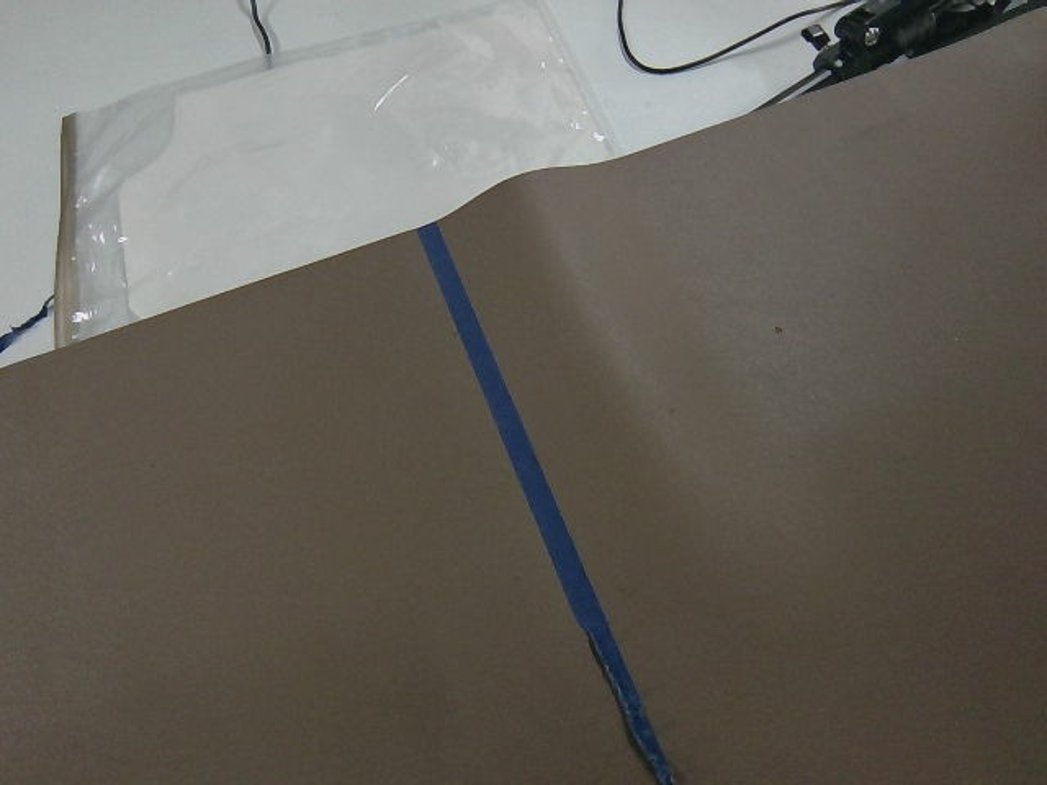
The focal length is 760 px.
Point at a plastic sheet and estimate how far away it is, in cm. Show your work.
Pixel: (220, 180)
Edge pixels: (60, 233), (567, 62)
Size in pixels = √((567 - 60)² + (233 - 62)²) = 535 px
Physical size ≈ 37.5 cm
Distance from the camera = focal length · physical size / size in pixels = 760 · 37.5 / 535 = 53.3 cm
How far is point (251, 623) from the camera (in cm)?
28.4
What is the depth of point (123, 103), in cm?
57.0
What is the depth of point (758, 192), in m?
0.36
